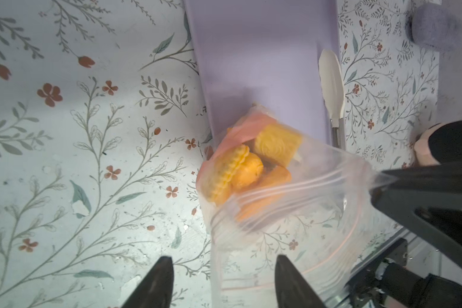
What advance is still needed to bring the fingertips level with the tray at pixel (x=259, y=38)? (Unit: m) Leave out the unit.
0.208
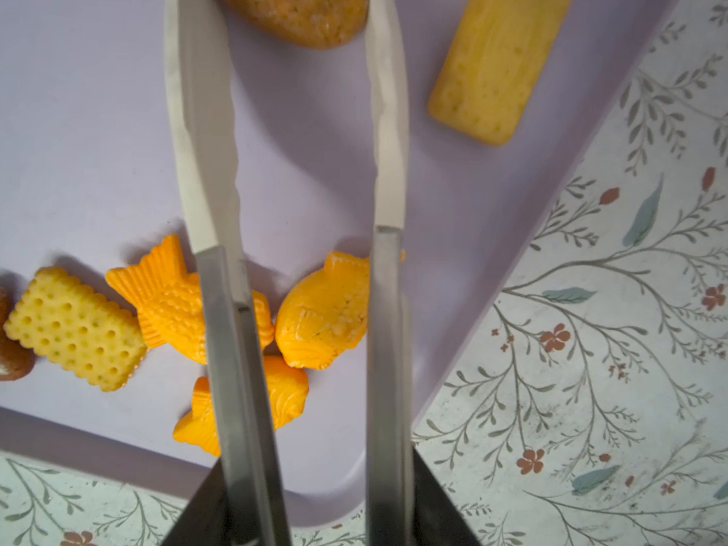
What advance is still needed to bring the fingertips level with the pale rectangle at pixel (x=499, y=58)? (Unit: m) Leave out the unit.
0.079
